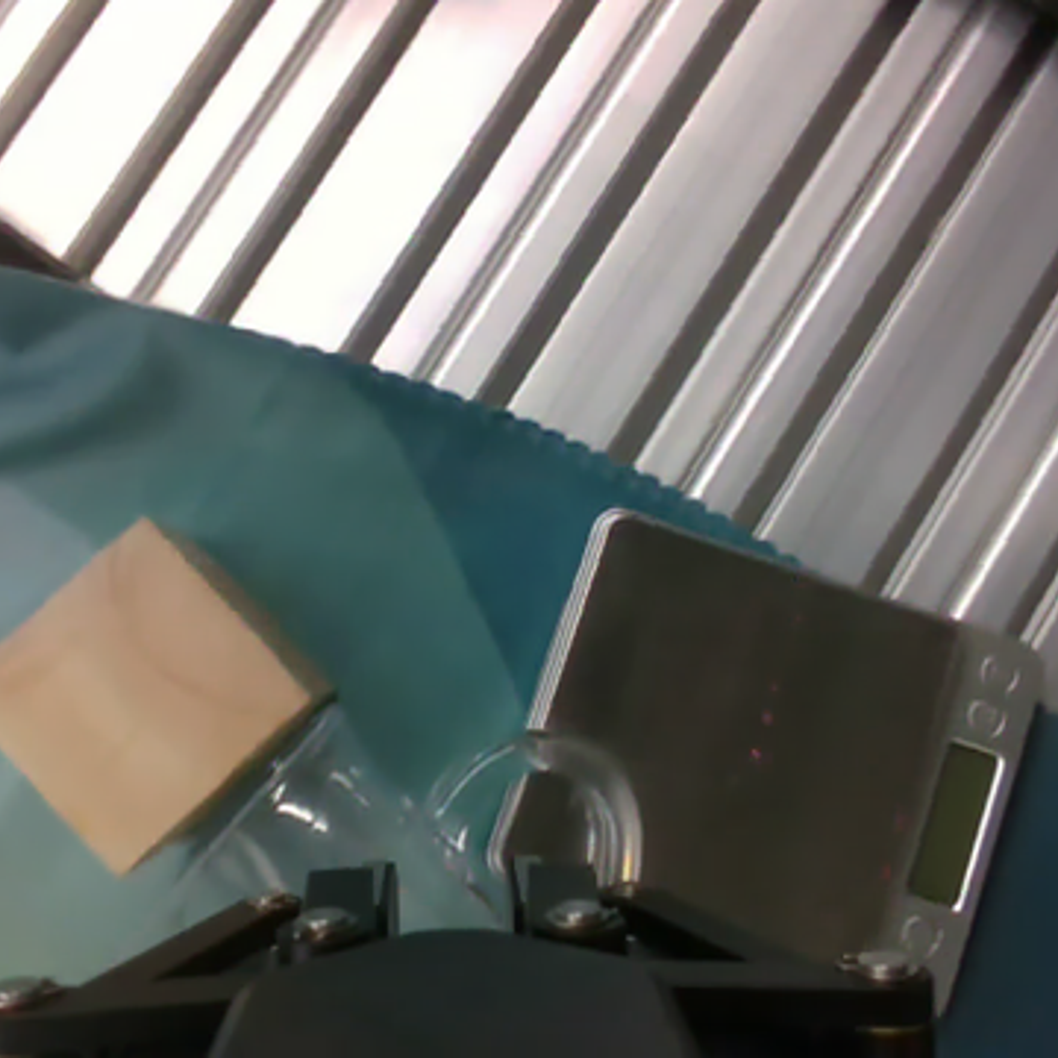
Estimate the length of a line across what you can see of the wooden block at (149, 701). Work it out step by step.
Physical size ≈ 6.0 cm
Opposite edges: (53, 594), (226, 786)
Size in the image = √((226 - 53)² + (786 - 594)²) = 258 px
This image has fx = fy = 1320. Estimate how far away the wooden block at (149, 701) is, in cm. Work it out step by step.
Depth = focal length · physical size / size in the image = 1320 · 6.0 / 258 = 30.7 cm
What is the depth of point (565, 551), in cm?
36.9
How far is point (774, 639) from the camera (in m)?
0.356
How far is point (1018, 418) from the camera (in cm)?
38.1
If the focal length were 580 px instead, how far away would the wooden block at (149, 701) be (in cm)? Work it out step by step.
Depth = focal length · physical size / size in the image = 580 · 6.0 / 258 = 13.5 cm
